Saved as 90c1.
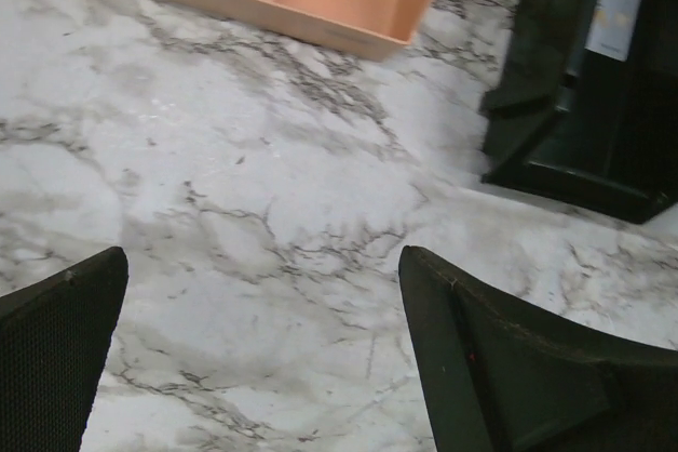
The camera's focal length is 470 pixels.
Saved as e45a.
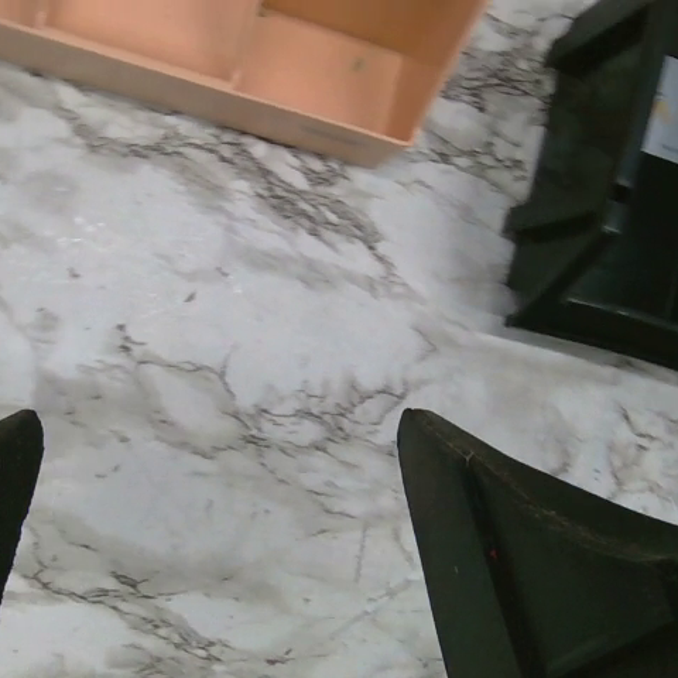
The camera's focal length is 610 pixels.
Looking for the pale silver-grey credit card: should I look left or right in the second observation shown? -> right
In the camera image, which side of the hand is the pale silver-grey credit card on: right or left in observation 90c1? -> right
